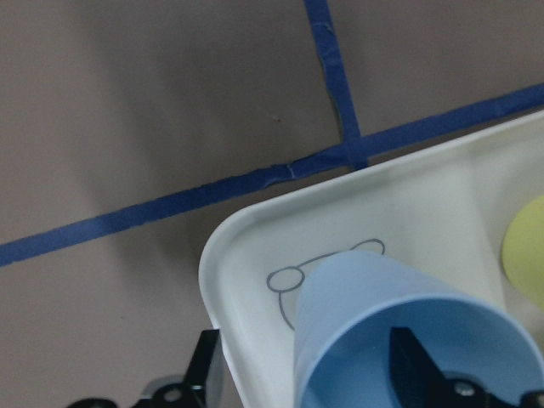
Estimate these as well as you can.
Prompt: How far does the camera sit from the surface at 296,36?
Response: roughly 7.2 in

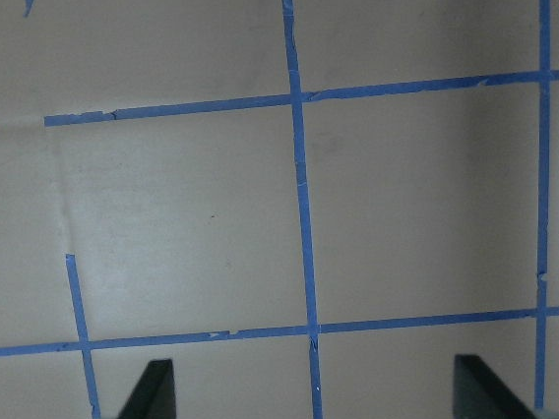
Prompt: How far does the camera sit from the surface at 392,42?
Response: roughly 17.1 in

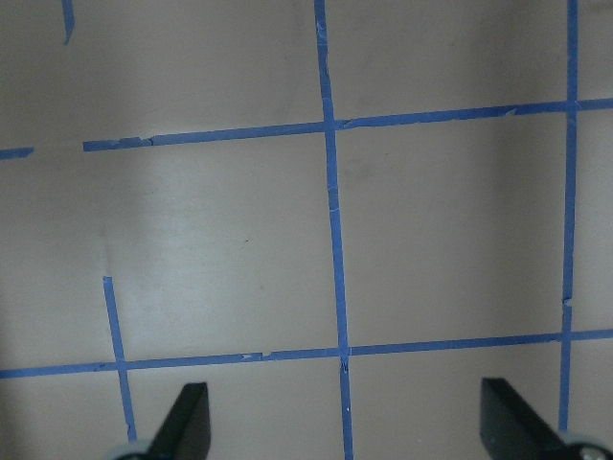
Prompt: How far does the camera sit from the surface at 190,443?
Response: roughly 4.9 in

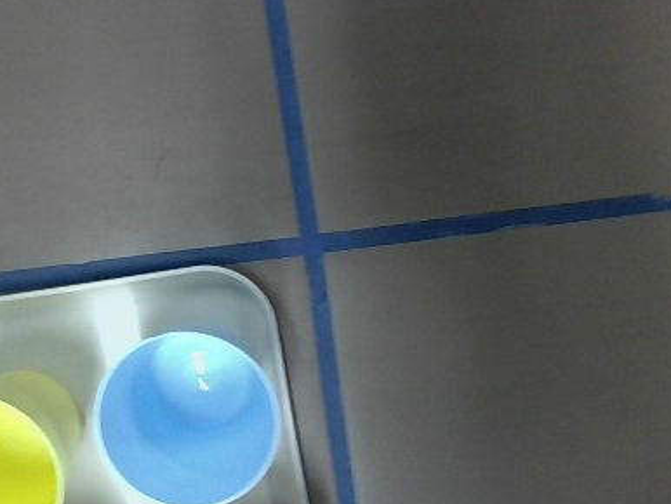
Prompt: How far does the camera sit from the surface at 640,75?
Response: roughly 16.5 in

